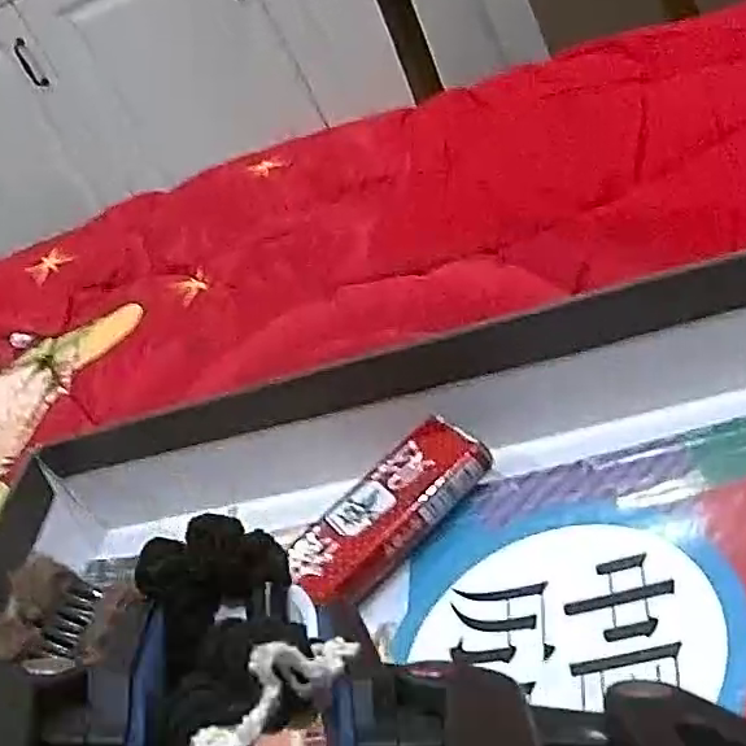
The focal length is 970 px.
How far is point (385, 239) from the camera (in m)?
0.374
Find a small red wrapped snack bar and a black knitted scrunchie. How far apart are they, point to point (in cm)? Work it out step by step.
Small red wrapped snack bar: pixel (393, 506), depth ≈ 23.4 cm
Black knitted scrunchie: pixel (210, 605), depth ≈ 14.1 cm
Difference across the image ≈ 4.2 cm
Depth difference = 23.4 − 14.1 = 9.3 cm
Straight-line distance = √(difference across the image² + depth difference²) = √(4.2² + 9.3²) = 10.2 cm
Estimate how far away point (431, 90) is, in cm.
105.6
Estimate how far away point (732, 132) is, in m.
0.314
